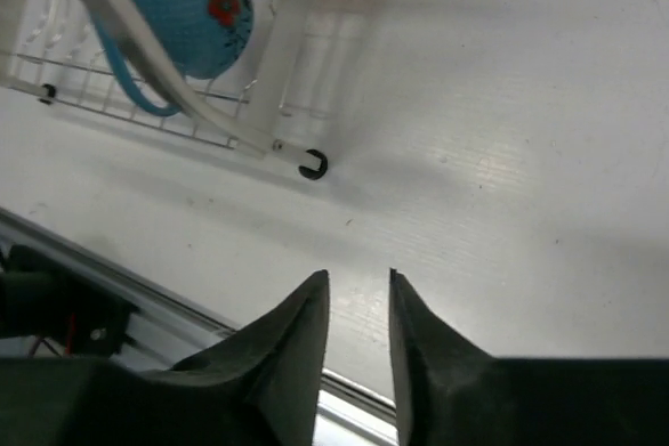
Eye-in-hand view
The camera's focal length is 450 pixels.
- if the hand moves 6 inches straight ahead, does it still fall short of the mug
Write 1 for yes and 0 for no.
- 1
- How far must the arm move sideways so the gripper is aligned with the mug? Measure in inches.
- To be in line with the mug, the fingertips should slide 4.4 inches to the left.
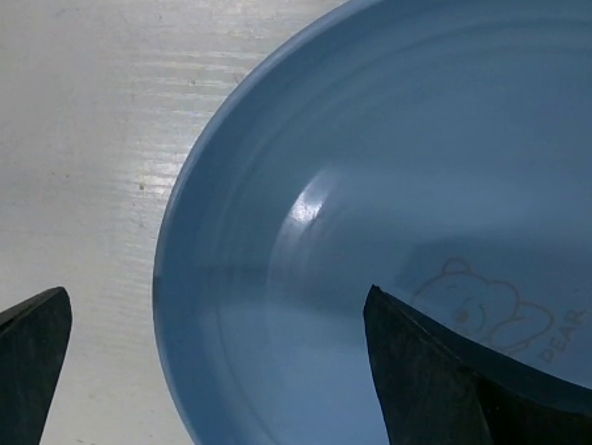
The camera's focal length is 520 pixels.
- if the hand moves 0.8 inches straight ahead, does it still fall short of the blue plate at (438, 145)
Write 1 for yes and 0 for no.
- 1
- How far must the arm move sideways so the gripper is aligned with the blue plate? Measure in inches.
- To be in line with the blue plate, the fingertips should slide 2.5 inches to the right.
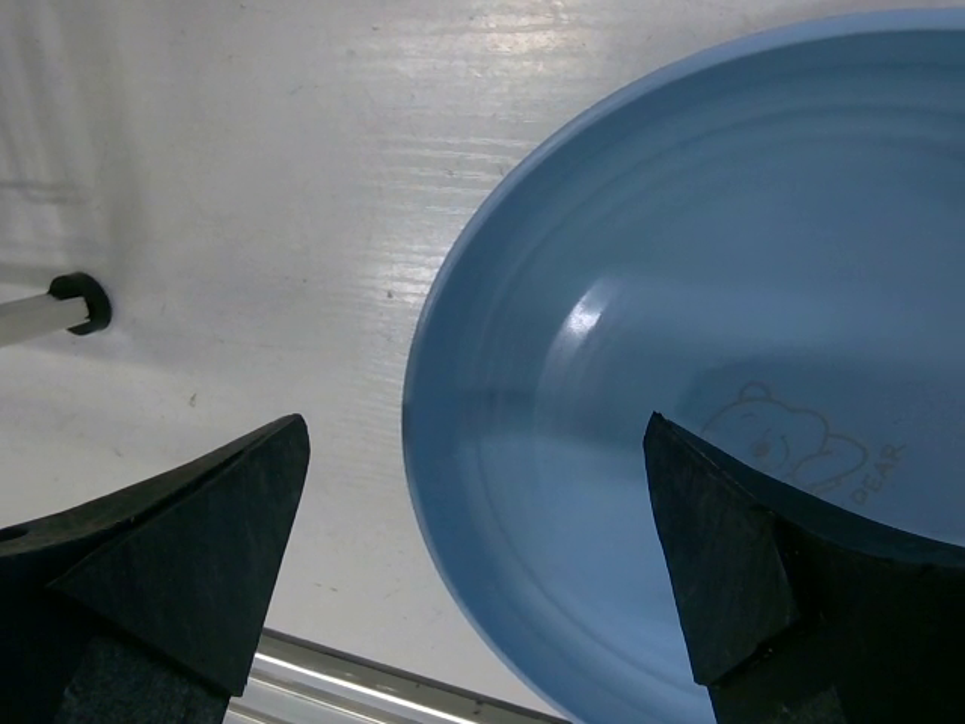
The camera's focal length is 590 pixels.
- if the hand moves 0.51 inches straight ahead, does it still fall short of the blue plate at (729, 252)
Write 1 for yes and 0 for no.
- 1
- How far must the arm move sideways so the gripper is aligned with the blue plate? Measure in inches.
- To be in line with the blue plate, the fingertips should slide 2.4 inches to the right.
